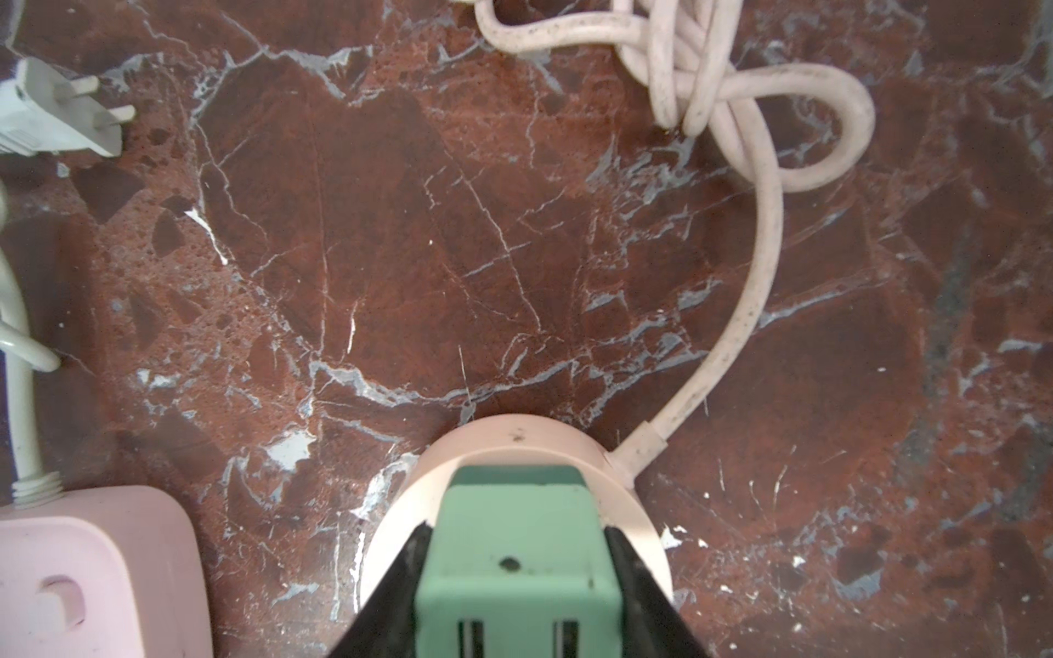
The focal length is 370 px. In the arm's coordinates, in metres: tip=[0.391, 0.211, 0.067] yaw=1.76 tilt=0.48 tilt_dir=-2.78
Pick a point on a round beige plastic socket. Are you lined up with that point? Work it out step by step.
Round beige plastic socket: pixel (517, 437)
Spot straight below the gripper: (508, 543)
Offset right in the picture: about 0.000 m
Offset up in the picture: about 0.018 m
Picture right, in the arm's axes = (cos(yaw), sin(yaw)) = (cos(1.76), sin(1.76)) = (-0.188, 0.982)
Picture up, in the arm's axes = (-sin(yaw), cos(yaw)) = (-0.982, -0.188)
Move = offset right * picture right + offset up * picture up = 0.000 * (-0.188, 0.982) + 0.018 * (-0.982, -0.188) = (-0.018, -0.003) m
New position = tip + move = (0.391, 0.211) + (-0.018, -0.003) = (0.373, 0.208) m
Length of the move = sqrt((-0.018)^2 + (-0.003)^2) = 0.018 m
Lined up (within 0.02 m)? 0.018 < 0.02, so yes
